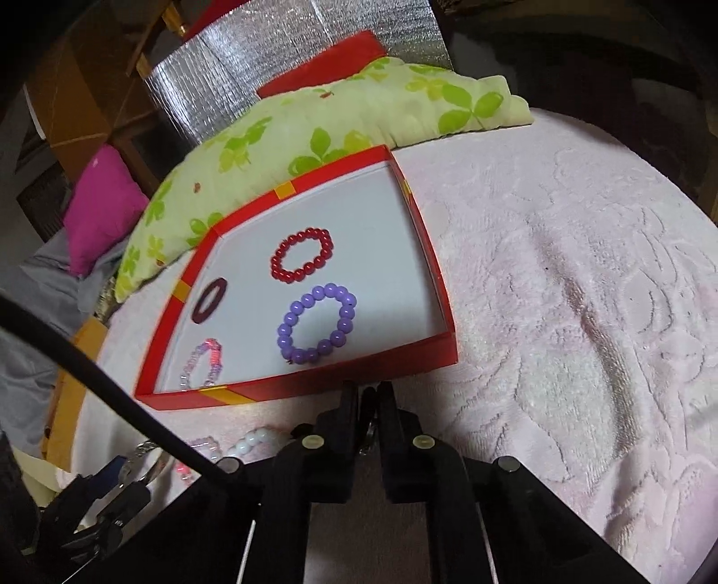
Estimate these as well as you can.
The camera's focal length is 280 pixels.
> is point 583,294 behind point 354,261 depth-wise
No
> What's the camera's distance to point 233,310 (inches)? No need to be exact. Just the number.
9
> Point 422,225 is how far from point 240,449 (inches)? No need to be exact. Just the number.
7
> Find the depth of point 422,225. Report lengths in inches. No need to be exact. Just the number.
7
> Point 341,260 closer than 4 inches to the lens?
No
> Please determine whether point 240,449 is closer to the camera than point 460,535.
No
